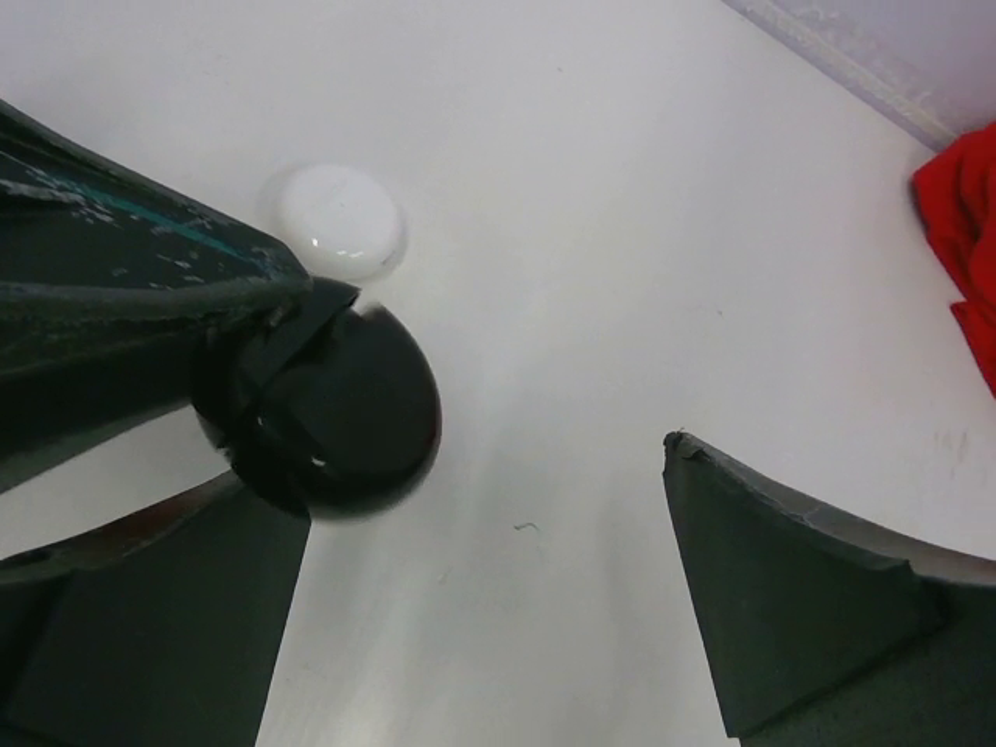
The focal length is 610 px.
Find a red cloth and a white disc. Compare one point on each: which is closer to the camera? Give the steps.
Red cloth: pixel (956, 185), depth ≈ 38.4 cm
White disc: pixel (333, 213), depth ≈ 23.3 cm
Compare the depths: 23.3 < 38.4
Closer: white disc
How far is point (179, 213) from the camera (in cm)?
10.1
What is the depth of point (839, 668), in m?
0.075
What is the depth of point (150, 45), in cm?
25.1
